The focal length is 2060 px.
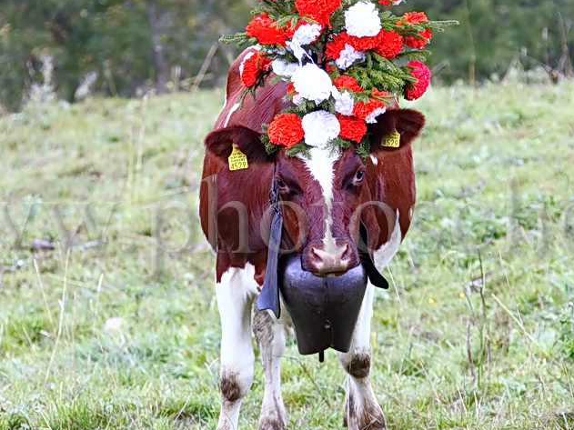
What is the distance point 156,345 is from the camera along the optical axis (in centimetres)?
1347

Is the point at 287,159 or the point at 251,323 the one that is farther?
the point at 251,323

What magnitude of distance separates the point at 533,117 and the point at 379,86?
13.6 metres

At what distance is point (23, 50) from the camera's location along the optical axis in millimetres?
44928

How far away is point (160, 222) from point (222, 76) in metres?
25.8

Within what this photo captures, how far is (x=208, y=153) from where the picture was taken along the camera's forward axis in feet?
32.8

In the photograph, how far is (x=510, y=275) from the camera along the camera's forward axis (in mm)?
14675

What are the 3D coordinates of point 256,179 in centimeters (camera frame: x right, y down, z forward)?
(-14, -16, 953)

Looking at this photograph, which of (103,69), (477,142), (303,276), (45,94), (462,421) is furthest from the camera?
(103,69)

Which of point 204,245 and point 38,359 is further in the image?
point 204,245

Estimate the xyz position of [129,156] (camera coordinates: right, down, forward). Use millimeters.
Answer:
(-1744, -646, 22905)

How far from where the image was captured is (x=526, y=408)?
10.2m

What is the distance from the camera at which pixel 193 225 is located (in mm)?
18844

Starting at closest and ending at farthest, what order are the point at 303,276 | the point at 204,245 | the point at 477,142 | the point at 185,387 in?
1. the point at 303,276
2. the point at 185,387
3. the point at 204,245
4. the point at 477,142

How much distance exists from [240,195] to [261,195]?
0.87 ft

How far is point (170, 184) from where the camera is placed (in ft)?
70.6

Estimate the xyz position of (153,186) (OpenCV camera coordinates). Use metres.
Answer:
(-1.39, -0.29, 21.49)

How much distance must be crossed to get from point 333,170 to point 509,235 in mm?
7666

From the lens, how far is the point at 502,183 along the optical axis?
60.0 ft

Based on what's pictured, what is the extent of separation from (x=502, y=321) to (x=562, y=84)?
11806mm

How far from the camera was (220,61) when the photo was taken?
1959 inches

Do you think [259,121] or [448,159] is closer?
[259,121]

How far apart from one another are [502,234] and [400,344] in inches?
138
